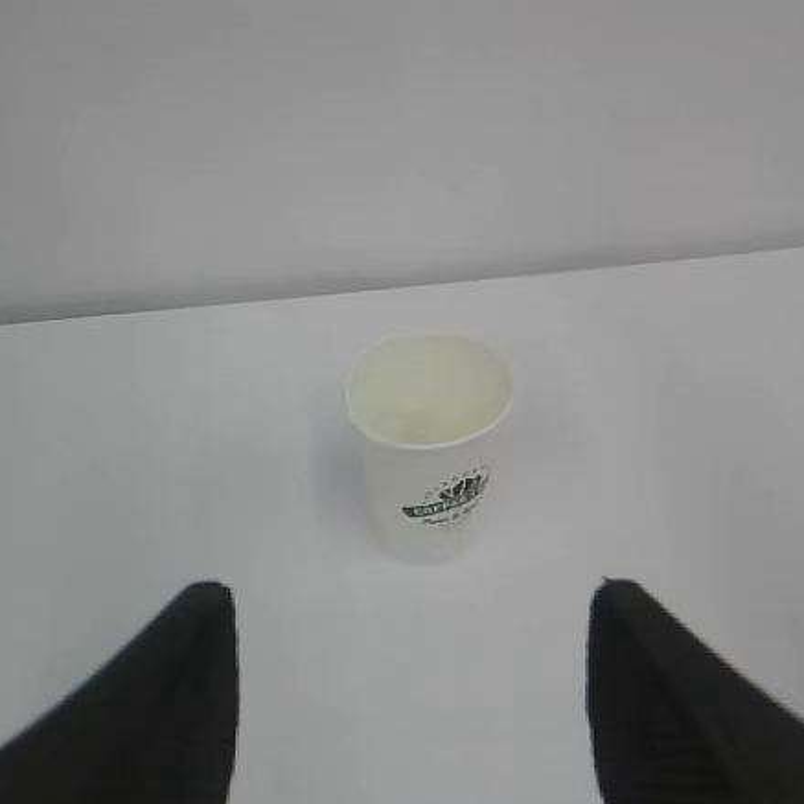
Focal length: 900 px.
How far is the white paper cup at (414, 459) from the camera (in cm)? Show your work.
Physical size ≈ 13.1 cm
Opposite edges: (395, 552), (440, 333)
Size in the image = √((440 − 395)² + (552 − 333)²) = 224 px
Distance = focal length × physical size ÷ size in the image = 900 × 13.1 ÷ 224 = 52.6 cm
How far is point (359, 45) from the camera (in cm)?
59.3
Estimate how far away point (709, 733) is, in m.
0.080
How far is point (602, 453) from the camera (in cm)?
58.9
